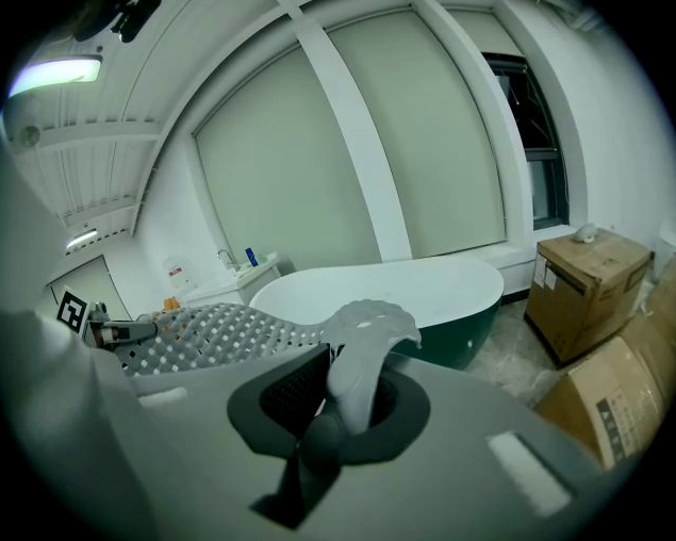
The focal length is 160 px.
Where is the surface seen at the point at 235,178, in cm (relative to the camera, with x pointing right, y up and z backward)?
(-97.5, 87.5, -125.1)

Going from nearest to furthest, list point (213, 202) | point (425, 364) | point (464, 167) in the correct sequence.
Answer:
point (425, 364)
point (464, 167)
point (213, 202)

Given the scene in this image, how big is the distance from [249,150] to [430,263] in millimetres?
1695

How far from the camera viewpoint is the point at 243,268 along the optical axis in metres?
1.326

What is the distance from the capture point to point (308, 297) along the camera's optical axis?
3.620 ft

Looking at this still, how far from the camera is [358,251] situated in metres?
1.254

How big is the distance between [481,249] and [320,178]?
4.233 feet

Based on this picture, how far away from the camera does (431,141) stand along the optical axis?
776 mm

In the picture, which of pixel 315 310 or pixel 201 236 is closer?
pixel 315 310

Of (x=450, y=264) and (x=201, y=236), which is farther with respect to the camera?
(x=201, y=236)

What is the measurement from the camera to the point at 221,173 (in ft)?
4.145

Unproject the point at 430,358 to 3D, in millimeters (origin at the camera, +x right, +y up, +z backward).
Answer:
(374, -357, -555)

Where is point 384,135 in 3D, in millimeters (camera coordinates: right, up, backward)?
(308, 880, -843)

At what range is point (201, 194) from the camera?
52.16 inches

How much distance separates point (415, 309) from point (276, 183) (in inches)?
56.41

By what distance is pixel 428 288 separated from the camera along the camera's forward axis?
935 millimetres

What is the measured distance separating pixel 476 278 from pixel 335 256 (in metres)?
0.982

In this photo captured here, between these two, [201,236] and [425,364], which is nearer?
[425,364]

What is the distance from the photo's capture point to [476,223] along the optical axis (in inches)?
35.32

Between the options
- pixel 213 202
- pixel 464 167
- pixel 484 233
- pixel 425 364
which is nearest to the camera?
pixel 425 364

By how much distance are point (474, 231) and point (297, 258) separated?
143.0 cm

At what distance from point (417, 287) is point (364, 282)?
349 mm

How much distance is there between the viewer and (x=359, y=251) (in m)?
1.251
